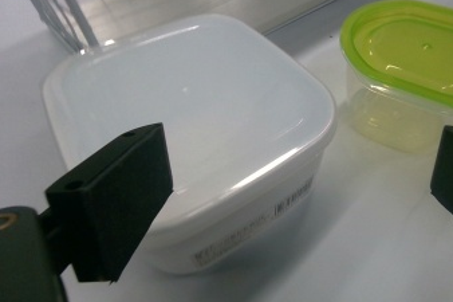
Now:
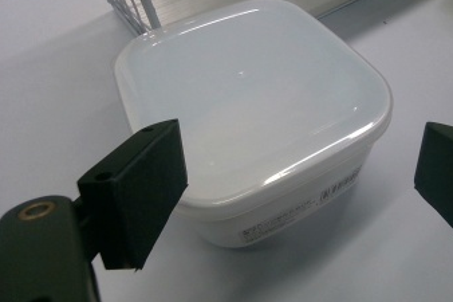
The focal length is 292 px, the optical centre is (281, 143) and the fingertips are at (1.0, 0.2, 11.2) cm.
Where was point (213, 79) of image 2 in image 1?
[156, 97]
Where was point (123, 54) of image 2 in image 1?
[55, 75]
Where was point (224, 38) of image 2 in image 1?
[166, 55]
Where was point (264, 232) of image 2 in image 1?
[219, 254]
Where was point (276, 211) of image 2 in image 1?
[229, 229]
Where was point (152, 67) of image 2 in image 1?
[87, 88]
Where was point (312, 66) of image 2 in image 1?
[259, 80]
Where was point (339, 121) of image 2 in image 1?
[287, 132]
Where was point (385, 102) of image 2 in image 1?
[330, 112]
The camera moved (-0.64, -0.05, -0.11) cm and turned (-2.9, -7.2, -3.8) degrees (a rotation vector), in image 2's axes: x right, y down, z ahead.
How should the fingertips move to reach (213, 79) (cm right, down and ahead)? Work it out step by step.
In image 1: (156, 97)
Lens distortion: small
With the camera's turn undone = (156, 97) rotated by (2.9, 7.2, 3.8) degrees = (200, 77)
Parallax in x = 200 − 213 = -13 px
Pixels from centre = 200 − 281 = -81 px
Depth = (focal length × move right − pixels from centre × move ahead) / parallax = (292 × (-0.64) − (-81) × (-0.11)) / (-13) = (-186.88 − 8.91) / (-13) = -195.79 / (-13) = 15.1 cm
Right of the camera = (x − centre x) × depth / focal length = (213 − 281) × 15.1 / 292 = -3.5 cm
Down from the camera = (y − centre y) × depth / focal length = (79 − 143) × 15.1 / 292 = -3.3 cm
Offset = (right, down, depth) − fingertips = (-3.5, -3.3, 15.1) − (1.0, 0.2, 11.2) = (-4.5, -3.5, 3.9) cm
Would closing now pinch that exact spot? no
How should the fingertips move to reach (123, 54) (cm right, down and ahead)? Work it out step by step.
In image 1: (55, 75)
Lens distortion: small, but the point shifts too little to triangulate reliably
Depth by eye ≈ 15.7 cm
Right of the camera ≈ -8.6 cm
Down from the camera ≈ -4.9 cm
Offset = (right, down, depth) − fingertips = (-8.6, -4.9, 15.7) − (1.0, 0.2, 11.2) = (-9.6, -5.1, 4.5) cm
Would closing now pinch that exact spot? no
